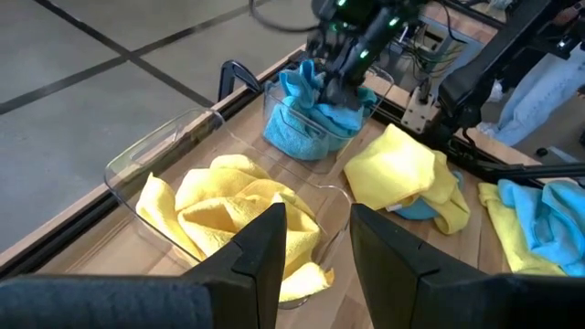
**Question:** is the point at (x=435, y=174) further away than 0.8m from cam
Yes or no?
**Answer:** No.

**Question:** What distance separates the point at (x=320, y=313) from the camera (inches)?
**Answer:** Around 14.8in.

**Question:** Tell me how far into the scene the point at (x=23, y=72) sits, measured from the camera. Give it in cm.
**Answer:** About 162.7cm from the camera.

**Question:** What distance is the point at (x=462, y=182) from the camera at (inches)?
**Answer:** It's about 23.1in away.

